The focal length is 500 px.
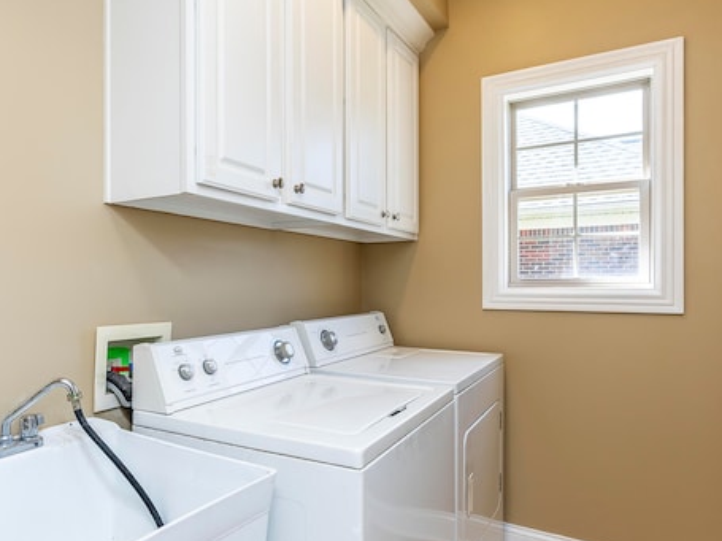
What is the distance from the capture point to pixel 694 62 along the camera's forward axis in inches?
80.9

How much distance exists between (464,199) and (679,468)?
1411 mm

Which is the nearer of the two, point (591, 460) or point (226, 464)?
point (226, 464)

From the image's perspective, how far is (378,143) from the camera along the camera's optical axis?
2.11 meters

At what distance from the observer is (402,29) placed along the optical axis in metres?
2.30

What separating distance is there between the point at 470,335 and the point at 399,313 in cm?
38

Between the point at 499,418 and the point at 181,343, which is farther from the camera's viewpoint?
the point at 499,418

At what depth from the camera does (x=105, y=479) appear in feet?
3.61

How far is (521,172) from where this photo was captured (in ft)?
7.97

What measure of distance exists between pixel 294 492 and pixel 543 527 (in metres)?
1.67

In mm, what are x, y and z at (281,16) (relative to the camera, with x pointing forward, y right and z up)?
(1501, -245, 770)

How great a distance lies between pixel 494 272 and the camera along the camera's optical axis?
2358 mm

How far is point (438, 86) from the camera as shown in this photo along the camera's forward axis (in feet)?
8.20

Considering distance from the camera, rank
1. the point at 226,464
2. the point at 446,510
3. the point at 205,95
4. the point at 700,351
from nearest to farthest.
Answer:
the point at 226,464 < the point at 205,95 < the point at 446,510 < the point at 700,351

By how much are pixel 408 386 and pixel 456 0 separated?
6.23ft

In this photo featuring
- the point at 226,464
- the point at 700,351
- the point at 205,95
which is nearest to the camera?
the point at 226,464

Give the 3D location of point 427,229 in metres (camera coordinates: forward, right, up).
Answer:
(2.52, 0.32, 0.21)

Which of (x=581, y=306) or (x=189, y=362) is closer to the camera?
(x=189, y=362)

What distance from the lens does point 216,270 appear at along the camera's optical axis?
170 centimetres

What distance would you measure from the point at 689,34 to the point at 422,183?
1.17 meters

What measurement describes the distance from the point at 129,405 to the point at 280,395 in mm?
421

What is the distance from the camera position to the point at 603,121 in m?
2.30

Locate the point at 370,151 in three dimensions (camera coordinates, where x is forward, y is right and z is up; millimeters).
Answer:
(2047, 32, 486)
